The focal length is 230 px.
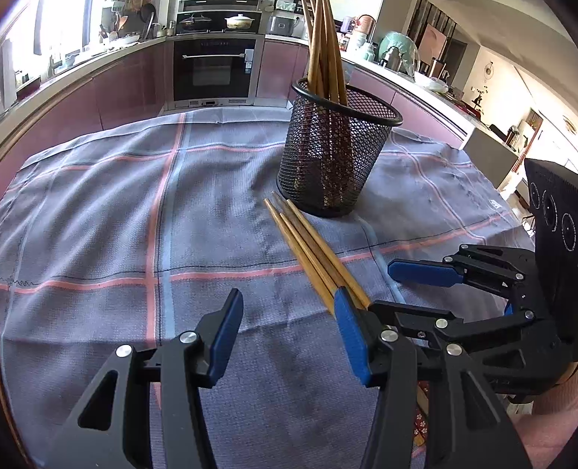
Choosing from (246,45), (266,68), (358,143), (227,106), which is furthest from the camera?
(227,106)

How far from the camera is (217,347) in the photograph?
0.07 metres

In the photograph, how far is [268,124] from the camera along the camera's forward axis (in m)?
0.28

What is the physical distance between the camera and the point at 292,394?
104mm

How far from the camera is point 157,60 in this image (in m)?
1.25

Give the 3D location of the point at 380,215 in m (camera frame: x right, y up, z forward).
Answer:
(0.089, 0.018, 0.211)

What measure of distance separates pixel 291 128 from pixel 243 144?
0.09 m

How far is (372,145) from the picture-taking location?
14.8 cm

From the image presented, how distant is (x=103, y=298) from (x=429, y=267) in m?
0.23

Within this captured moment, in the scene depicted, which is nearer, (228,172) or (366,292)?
(366,292)

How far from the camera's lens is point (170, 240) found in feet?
0.48

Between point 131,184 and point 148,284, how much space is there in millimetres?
106

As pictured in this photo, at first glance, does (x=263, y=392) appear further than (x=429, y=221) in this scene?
No

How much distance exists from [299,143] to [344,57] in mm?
1376

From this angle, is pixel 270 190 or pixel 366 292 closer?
pixel 366 292

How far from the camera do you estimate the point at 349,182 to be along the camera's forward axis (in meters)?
0.17

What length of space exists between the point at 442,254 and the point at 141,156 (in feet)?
1.09

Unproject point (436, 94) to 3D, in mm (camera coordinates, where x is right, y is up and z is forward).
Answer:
(727, 690, 787)

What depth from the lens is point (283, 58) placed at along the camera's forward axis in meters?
1.70

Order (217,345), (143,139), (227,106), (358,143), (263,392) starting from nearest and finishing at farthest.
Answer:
(217,345), (263,392), (358,143), (143,139), (227,106)

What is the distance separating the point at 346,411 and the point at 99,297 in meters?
0.17

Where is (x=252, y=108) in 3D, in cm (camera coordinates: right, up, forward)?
(-5.3, 18.3, 29.4)

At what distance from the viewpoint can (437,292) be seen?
166 millimetres
